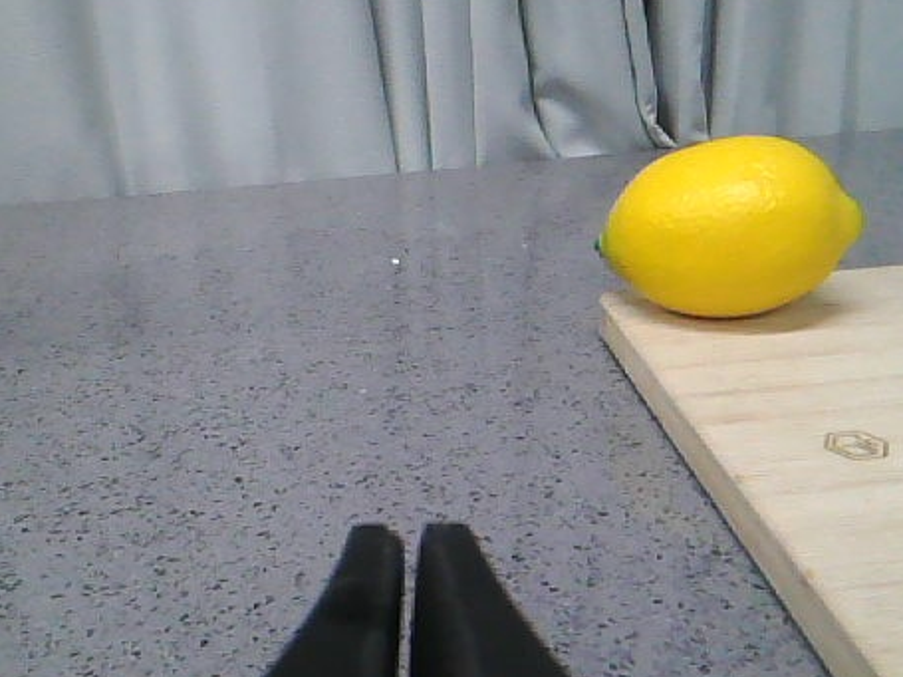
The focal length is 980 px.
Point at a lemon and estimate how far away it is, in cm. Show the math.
Pixel: (735, 225)
Opposite edges: (656, 302), (809, 149)
Apparent size = √((809 - 656)² + (302 - 149)²) = 216 px
True size ≈ 7.5 cm
Depth = focal length × true size / apparent size = 980 × 7.5 / 216 = 34.0 cm
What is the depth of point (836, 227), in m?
0.342
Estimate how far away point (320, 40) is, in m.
0.670
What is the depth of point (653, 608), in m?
0.250
